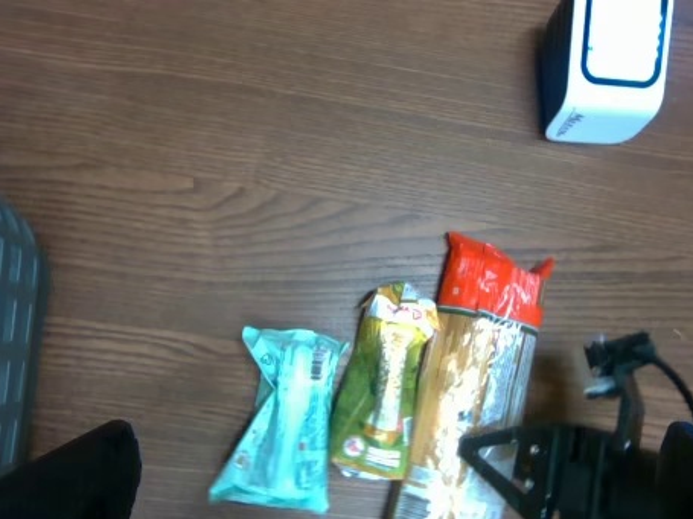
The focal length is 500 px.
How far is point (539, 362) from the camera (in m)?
0.419
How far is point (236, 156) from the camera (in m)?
0.409
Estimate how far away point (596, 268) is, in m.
0.445
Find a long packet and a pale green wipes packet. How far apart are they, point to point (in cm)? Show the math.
Long packet: pixel (443, 507), depth ≈ 35.0 cm
Pale green wipes packet: pixel (274, 472), depth ≈ 33.9 cm
Gap in the image plane ≈ 12.1 cm
Depth gap = 35.0 - 33.9 = 1.1 cm
Distance = sqrt(gap in the image plane^2 + depth gap^2) = sqrt(12.1^2 + 1.1^2) = 12.1 cm
